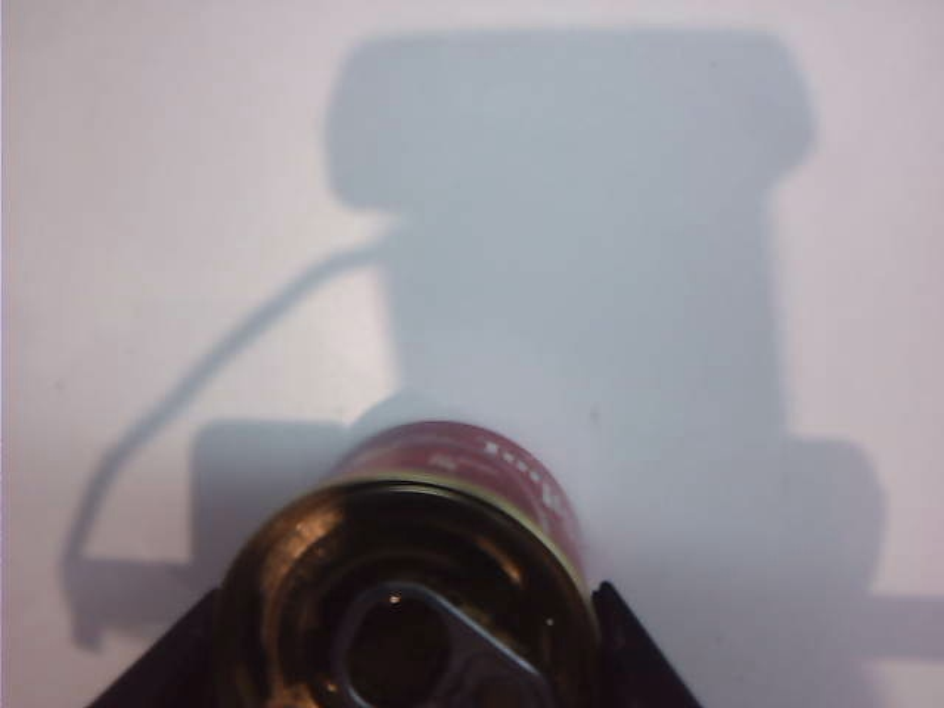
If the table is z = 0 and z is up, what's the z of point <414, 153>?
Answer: 0 cm
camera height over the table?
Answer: 12 cm
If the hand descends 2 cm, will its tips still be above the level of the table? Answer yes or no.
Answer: yes
